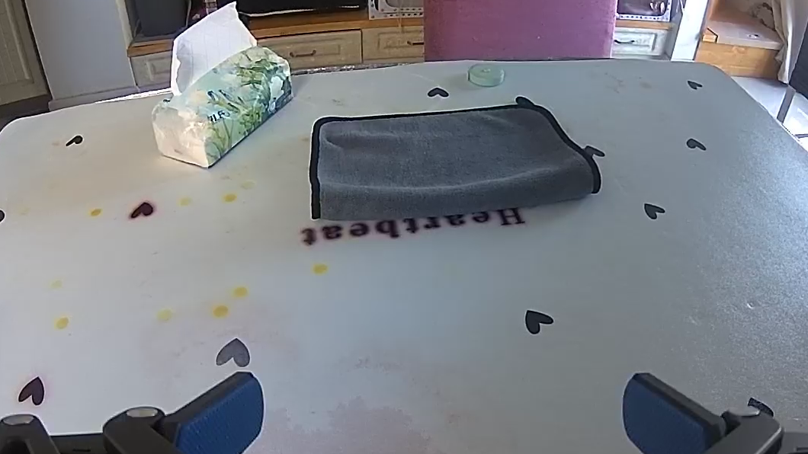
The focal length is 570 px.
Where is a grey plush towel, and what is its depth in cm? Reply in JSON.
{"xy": [442, 163], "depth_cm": 61.2}
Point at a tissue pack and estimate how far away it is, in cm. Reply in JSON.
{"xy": [222, 108], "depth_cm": 59.6}
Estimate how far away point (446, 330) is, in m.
0.466
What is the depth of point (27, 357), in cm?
40.7
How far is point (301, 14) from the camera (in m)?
2.179
